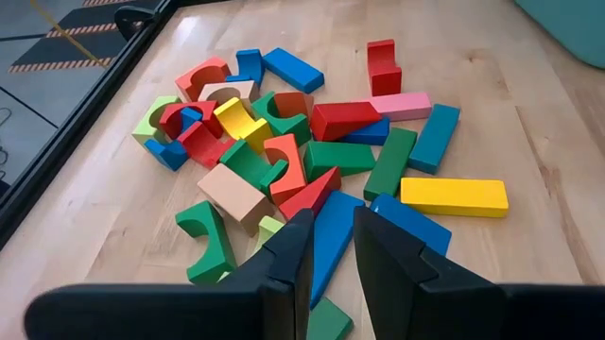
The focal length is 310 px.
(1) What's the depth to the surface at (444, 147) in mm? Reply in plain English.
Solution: In this image, the depth of the surface at (444, 147) is roughly 262 mm.
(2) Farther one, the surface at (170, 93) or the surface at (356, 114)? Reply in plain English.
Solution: Between the surface at (170, 93) and the surface at (356, 114), the more distant from the lens is the surface at (170, 93).
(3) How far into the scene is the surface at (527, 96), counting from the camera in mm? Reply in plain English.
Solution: The distance between the lens and the surface at (527, 96) is 295 mm.
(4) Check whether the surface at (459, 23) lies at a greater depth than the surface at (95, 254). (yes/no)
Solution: Yes
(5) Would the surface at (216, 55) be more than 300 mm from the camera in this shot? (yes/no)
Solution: Yes
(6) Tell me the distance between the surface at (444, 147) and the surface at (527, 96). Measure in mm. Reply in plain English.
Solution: distance from the surface at (444, 147) to the surface at (527, 96) is roughly 115 mm
